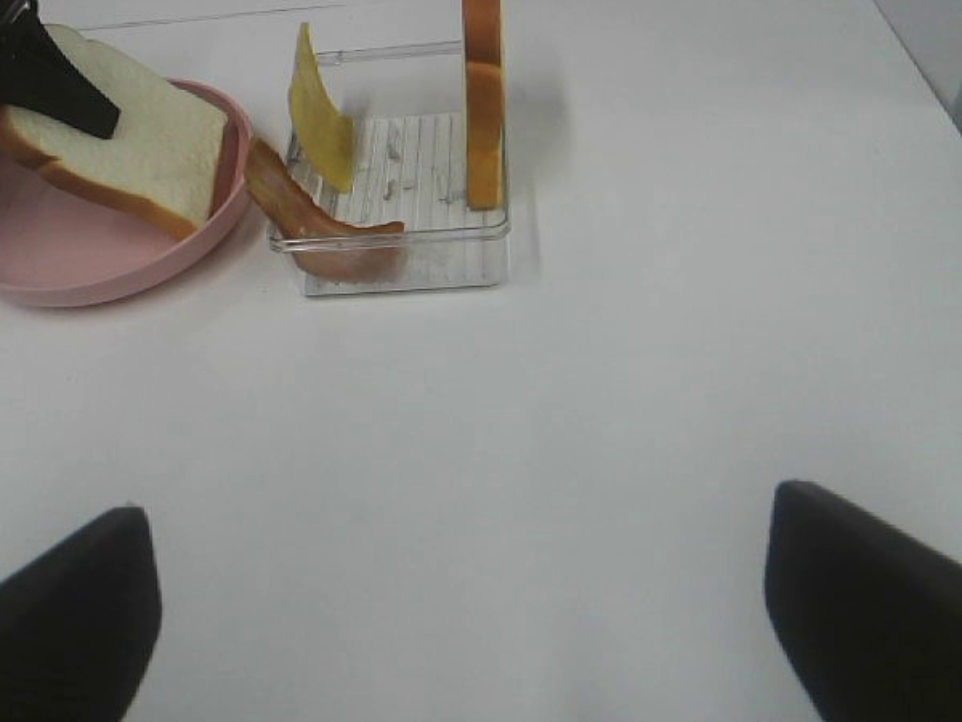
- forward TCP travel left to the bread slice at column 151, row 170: 0.401 metres.
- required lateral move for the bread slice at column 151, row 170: Left.
